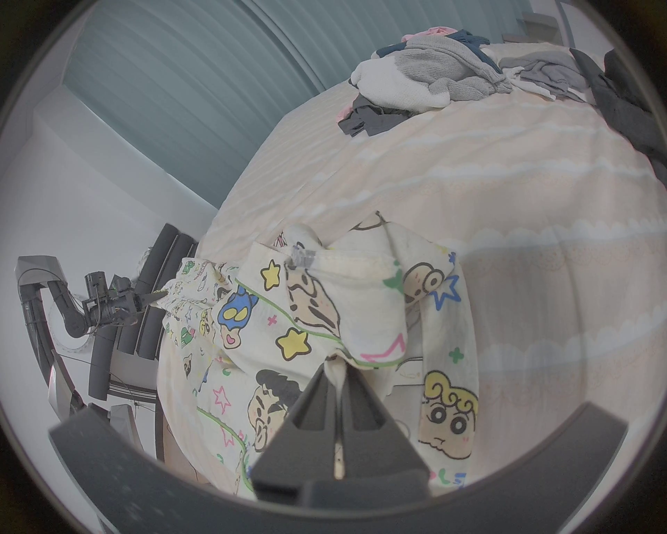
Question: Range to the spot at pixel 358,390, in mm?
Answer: 65 mm.

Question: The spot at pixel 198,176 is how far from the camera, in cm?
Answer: Approximately 138.9 cm.

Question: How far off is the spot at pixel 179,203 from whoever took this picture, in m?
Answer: Approximately 1.405 m.

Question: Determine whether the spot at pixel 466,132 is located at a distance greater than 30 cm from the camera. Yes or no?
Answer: No

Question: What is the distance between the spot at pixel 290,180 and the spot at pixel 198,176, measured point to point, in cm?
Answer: The distance is about 180.0 cm.

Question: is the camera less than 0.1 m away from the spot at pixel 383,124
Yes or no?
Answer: No

